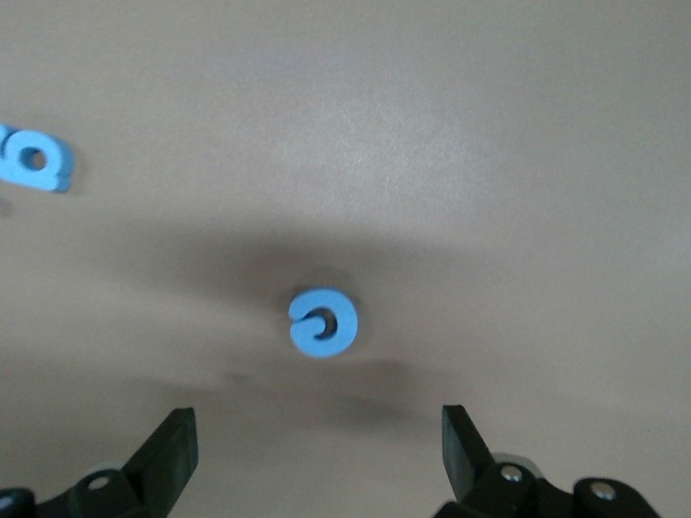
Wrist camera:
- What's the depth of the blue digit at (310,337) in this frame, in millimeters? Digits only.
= 203
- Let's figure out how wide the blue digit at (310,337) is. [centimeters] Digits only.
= 3
